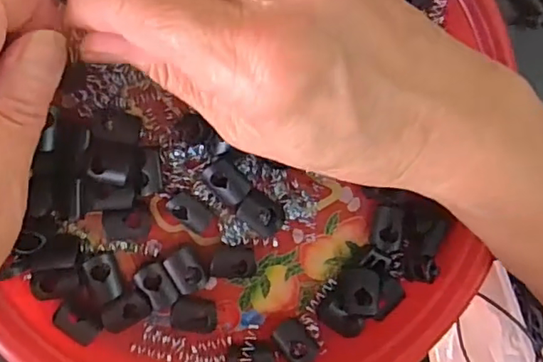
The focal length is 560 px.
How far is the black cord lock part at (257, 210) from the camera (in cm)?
23.9
